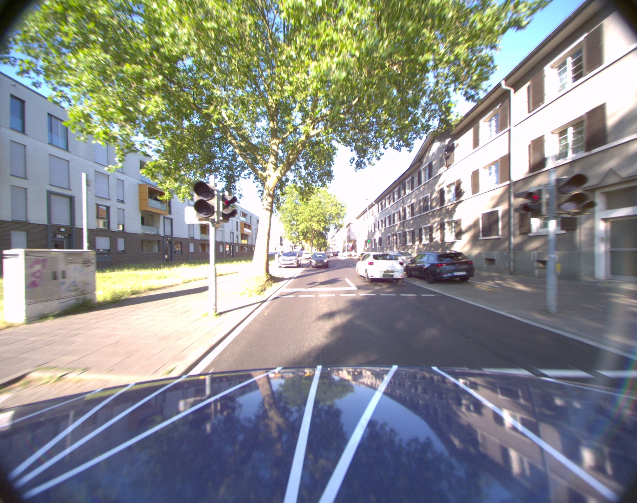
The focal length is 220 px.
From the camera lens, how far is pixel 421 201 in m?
21.5

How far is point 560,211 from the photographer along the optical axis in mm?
4662

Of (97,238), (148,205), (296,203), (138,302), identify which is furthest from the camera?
(296,203)

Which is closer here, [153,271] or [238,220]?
[153,271]

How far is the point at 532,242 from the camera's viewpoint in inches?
406

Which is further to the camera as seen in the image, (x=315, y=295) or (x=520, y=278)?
(x=520, y=278)

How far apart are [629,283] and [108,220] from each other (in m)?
33.4

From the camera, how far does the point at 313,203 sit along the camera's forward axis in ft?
160

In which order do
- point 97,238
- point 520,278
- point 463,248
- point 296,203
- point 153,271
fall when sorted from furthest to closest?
point 296,203 > point 97,238 > point 153,271 > point 463,248 > point 520,278

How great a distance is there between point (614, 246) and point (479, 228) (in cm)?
601

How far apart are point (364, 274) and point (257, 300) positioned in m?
5.71

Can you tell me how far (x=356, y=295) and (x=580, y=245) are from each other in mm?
8688

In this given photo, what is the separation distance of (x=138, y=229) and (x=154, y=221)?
3.55 m

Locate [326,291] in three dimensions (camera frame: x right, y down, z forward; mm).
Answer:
(264, 1550, 9209)

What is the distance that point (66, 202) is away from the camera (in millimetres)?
17545

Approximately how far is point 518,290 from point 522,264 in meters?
3.49

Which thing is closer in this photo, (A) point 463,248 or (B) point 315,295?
(B) point 315,295

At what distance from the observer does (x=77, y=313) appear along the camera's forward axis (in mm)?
5291

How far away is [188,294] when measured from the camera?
26.8 ft

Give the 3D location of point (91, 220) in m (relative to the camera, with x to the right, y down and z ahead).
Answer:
(-19.76, -2.87, 19.34)

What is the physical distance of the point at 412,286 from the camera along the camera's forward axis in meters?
10.8

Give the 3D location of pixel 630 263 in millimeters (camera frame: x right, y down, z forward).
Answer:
(10364, 324, 7454)

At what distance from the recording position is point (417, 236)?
74.2 ft
